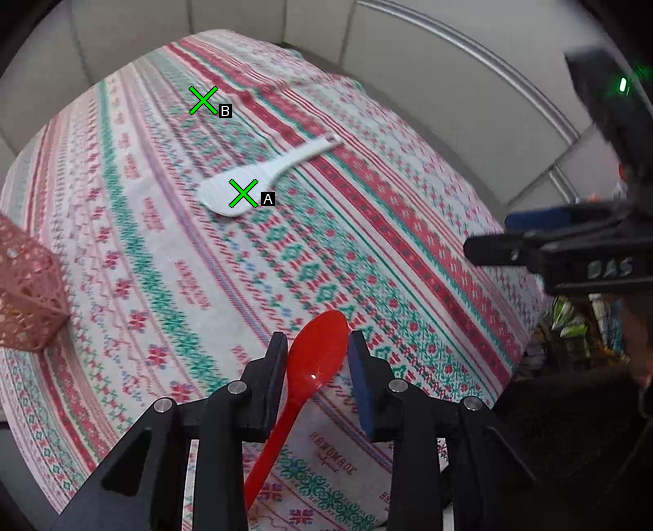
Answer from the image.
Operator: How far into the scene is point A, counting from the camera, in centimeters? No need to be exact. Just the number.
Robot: 18
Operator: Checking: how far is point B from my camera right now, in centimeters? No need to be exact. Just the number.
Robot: 22
